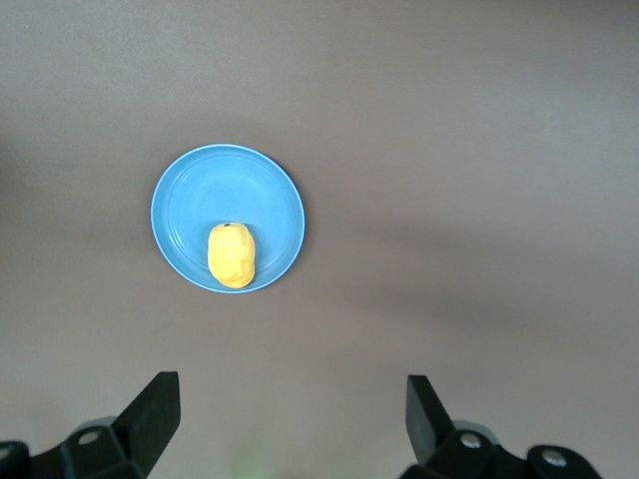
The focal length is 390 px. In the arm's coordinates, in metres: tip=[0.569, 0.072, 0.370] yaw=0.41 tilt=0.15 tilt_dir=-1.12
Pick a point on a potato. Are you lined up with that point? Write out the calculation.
Potato: at (231, 257)
Where the gripper would land: (309, 214)
Gap right in the picture: about -0.098 m
Gap up in the picture: about -0.045 m
Picture right, in the arm's axes = (cos(yaw), sin(yaw)) = (cos(0.41), sin(0.41)) = (0.917, 0.399)
Picture up, in the arm's axes = (-sin(yaw), cos(yaw)) = (-0.399, 0.917)
Move = gap right * picture right + gap up * picture up = -0.098 * (0.917, 0.399) + (-0.045) * (-0.399, 0.917) = (-0.072, -0.080) m
New position = tip + move = (0.569, 0.072) + (-0.072, -0.080) = (0.497, -0.008) m
Length of the move = sqrt((-0.072)^2 + (-0.080)^2) = 0.108 m
Lined up (within 0.02 m)? 0.108 >= 0.02, so no
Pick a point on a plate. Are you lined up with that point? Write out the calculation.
Plate: at (195, 199)
Where the gripper would land: (309, 214)
Gap right in the picture: about -0.150 m
Gap up in the picture: about 0.024 m
Picture right, in the arm's axes = (cos(yaw), sin(yaw)) = (cos(0.41), sin(0.41)) = (0.917, 0.399)
Picture up, in the arm's axes = (-sin(yaw), cos(yaw)) = (-0.399, 0.917)
Move = gap right * picture right + gap up * picture up = -0.150 * (0.917, 0.399) + 0.024 * (-0.399, 0.917) = (-0.147, -0.038) m
New position = tip + move = (0.569, 0.072) + (-0.147, -0.038) = (0.422, 0.034) m
Length of the move = sqrt((-0.147)^2 + (-0.038)^2) = 0.152 m
Lined up (within 0.02 m)? 0.152 >= 0.02, so no
